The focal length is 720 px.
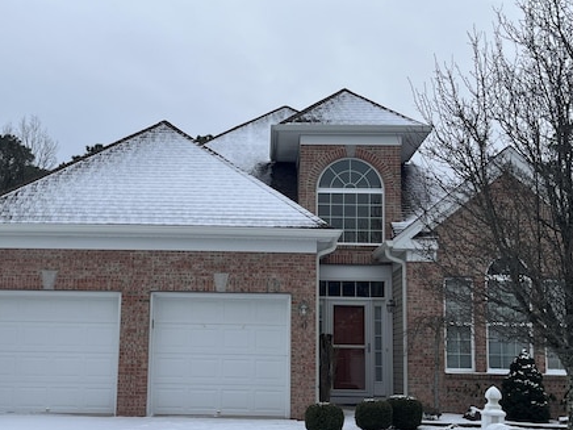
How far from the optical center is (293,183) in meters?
19.1

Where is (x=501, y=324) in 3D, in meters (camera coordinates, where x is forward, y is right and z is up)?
(9.48, 2.80, -1.42)

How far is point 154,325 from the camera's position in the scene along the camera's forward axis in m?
13.5

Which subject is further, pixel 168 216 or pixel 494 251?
pixel 168 216

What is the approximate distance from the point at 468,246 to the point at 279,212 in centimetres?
521

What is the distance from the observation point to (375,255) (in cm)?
1638

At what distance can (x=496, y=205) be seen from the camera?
873cm

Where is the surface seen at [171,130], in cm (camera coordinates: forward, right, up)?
(1613, -256, 187)

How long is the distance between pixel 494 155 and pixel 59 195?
29.3 ft

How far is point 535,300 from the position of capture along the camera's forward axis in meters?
8.36

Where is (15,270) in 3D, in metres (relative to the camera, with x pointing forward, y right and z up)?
(13.45, -5.10, -1.04)

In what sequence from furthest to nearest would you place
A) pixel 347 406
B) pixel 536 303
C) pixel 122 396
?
pixel 347 406 → pixel 122 396 → pixel 536 303

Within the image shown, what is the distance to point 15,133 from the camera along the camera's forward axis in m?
39.1

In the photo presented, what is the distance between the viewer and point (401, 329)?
15.4m

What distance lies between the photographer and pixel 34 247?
1353cm

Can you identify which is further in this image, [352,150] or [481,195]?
[352,150]

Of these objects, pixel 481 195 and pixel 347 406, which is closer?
pixel 481 195

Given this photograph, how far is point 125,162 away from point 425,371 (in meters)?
7.52

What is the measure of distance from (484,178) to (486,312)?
6.06 ft

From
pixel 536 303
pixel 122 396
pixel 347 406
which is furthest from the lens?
pixel 347 406

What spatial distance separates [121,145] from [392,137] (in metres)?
6.44

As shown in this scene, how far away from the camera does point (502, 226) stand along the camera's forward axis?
840 centimetres

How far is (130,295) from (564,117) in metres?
8.25
